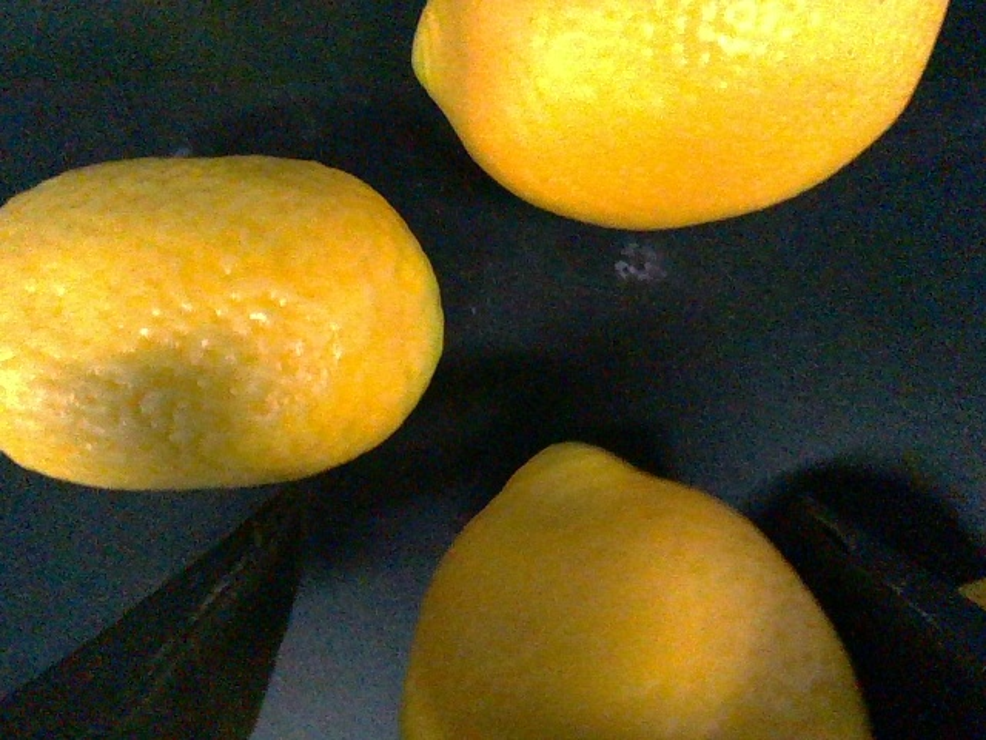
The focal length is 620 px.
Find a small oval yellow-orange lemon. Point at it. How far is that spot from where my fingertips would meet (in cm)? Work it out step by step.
Where the fingertips would meet: at (540, 515), depth ≈ 10.0 cm
Small oval yellow-orange lemon: at (617, 617), depth ≈ 6.7 cm
Forward = object depth − fingertip depth = 6.7 − 10.0 = -3.3 cm
Right of the fingertips ≈ 0.6 cm
Down from the fingertips ≈ 0.4 cm
Distance = √(forward² + right² + down²) = √((-3.3)² + 0.6² + 0.4²) = 3.4 cm
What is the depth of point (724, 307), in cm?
12.5
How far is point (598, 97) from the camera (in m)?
0.08
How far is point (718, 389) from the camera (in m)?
0.12
